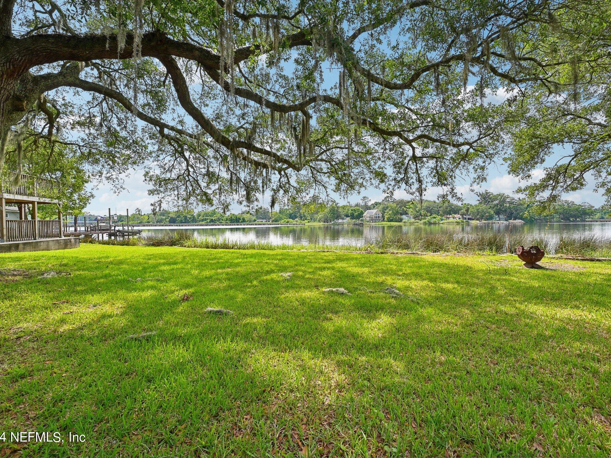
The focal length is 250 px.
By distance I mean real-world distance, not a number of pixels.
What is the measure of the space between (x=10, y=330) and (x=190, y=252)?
7055 millimetres

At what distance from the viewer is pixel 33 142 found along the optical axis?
8487mm

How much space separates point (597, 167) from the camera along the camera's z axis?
28.6 ft

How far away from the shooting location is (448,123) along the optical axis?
6.86m

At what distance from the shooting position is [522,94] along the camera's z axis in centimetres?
620

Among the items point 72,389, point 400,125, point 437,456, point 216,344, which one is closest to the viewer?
point 437,456

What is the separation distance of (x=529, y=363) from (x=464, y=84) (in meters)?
5.06

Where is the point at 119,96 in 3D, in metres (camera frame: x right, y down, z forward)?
(-4.93, -3.53, 6.65)

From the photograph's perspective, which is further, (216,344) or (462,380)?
(216,344)

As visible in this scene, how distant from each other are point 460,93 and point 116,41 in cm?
803

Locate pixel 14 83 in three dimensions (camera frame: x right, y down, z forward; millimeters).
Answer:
(-5070, -2543, 4408)

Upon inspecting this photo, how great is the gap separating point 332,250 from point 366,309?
8.14 metres

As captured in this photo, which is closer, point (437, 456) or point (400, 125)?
point (437, 456)

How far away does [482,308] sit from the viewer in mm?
3270

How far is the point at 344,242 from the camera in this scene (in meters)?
16.4

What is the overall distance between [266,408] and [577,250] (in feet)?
47.6

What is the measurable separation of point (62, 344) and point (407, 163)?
8993 millimetres

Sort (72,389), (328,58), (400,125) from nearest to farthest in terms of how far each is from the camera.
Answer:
(72,389) < (328,58) < (400,125)

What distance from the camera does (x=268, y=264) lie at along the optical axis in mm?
6880

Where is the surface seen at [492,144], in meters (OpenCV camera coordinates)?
(5.98, -2.69, 7.68)

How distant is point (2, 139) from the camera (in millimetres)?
5980

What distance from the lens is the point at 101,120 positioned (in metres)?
8.48

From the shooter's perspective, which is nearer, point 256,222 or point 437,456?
point 437,456
